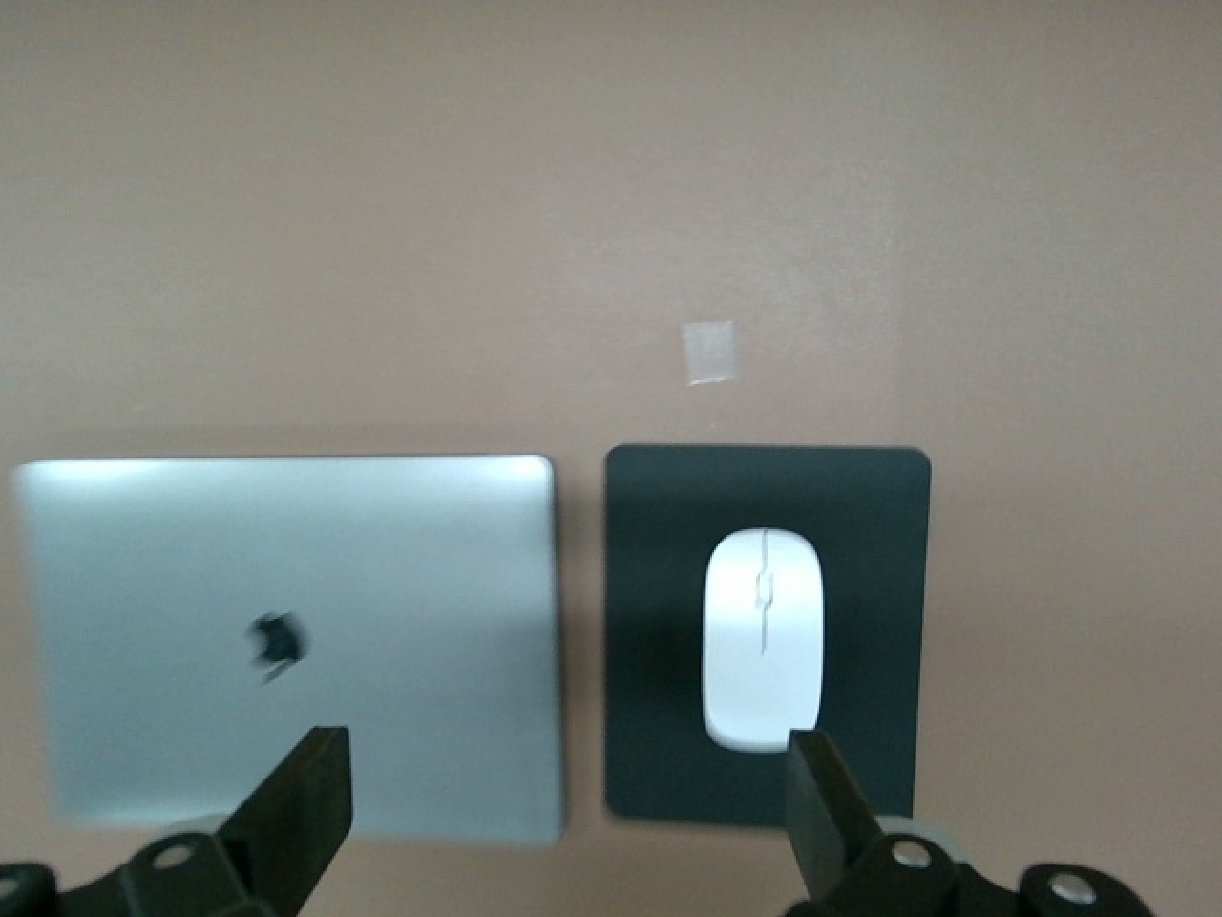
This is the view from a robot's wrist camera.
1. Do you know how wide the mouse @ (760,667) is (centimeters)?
The mouse @ (760,667): about 5.9 centimeters.
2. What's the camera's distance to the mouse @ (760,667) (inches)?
Depth: 14.4 inches.
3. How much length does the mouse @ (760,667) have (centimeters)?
Best guess, 11.8 centimeters.
